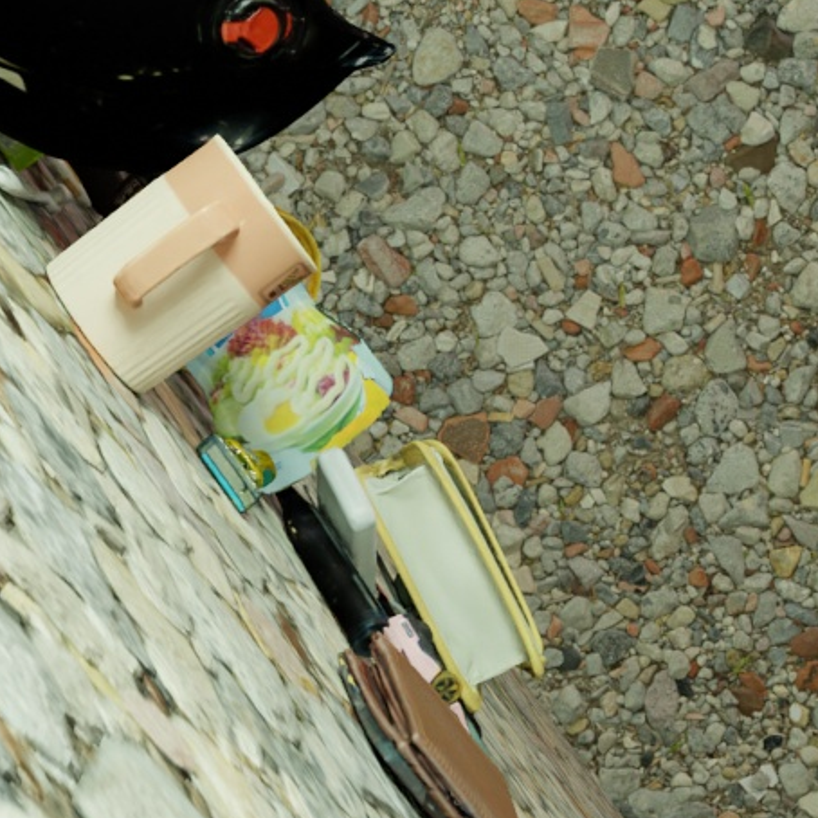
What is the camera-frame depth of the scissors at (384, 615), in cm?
115.6
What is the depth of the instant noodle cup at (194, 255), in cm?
107.1
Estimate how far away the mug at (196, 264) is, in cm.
78.2
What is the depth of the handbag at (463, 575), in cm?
106.2
